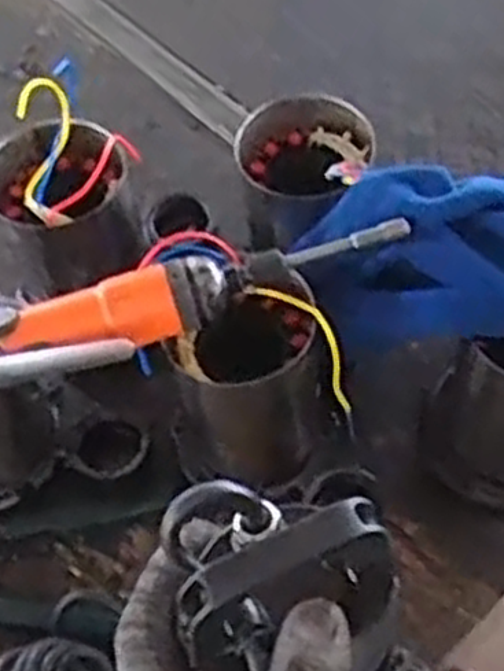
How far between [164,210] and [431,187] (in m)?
0.276

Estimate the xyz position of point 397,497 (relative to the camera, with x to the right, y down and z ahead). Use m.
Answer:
(0.102, 0.113, 0.699)

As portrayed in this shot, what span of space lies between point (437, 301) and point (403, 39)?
0.454 metres

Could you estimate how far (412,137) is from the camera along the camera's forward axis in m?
0.887

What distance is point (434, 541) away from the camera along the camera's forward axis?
2.249 feet

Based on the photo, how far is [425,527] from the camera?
69.1 cm

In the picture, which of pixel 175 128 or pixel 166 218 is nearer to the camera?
pixel 166 218

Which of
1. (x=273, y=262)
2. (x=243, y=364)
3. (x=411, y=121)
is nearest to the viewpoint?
(x=273, y=262)

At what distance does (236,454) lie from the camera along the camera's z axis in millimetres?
683

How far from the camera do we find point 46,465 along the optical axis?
70.5 centimetres

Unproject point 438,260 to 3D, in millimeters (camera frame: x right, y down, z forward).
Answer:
(108, -44, 574)

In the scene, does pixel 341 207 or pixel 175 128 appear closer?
pixel 341 207

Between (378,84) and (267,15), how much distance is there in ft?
0.470

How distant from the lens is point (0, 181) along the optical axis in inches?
27.42

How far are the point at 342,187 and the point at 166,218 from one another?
200 millimetres

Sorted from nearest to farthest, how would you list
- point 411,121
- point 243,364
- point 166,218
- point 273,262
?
point 273,262, point 243,364, point 166,218, point 411,121

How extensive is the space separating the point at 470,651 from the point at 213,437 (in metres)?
0.361

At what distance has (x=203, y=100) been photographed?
93.1 centimetres

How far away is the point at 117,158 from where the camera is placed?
684mm

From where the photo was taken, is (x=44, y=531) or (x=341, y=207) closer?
(x=341, y=207)

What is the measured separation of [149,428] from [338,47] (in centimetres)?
43.8

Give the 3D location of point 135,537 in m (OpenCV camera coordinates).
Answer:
(-0.079, 0.138, 0.703)

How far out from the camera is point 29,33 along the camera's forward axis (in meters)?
0.989
